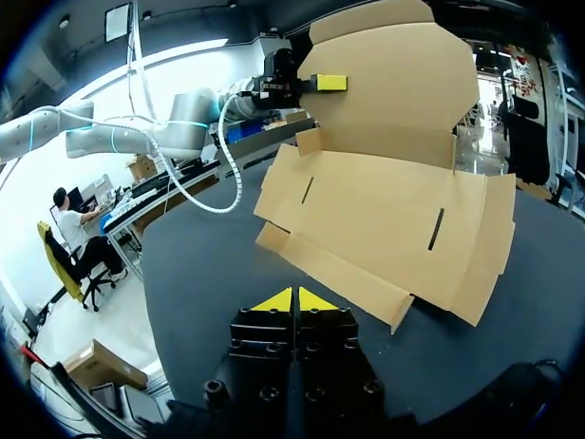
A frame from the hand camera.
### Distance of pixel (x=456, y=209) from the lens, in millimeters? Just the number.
145

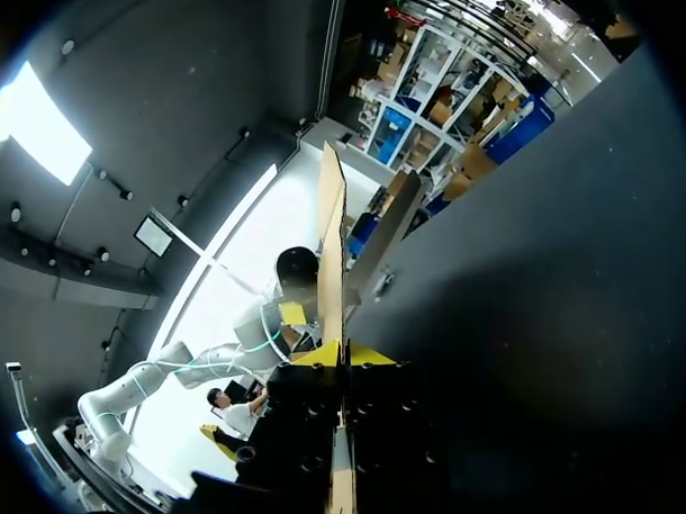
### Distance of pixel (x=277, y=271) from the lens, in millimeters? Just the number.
353

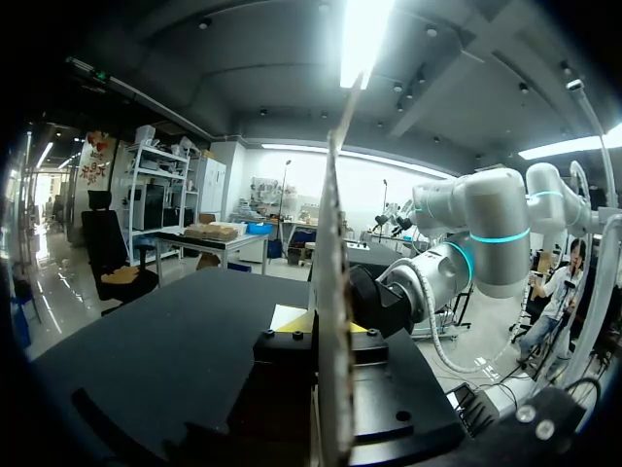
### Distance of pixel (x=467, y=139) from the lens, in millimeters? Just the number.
3280

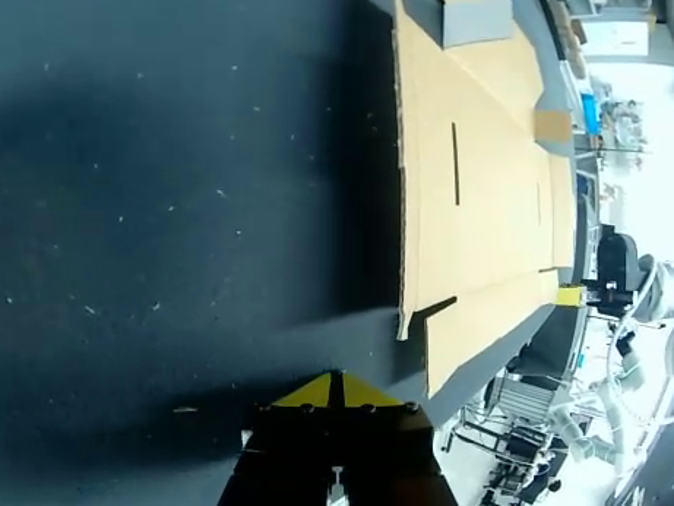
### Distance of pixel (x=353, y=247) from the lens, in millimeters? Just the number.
104

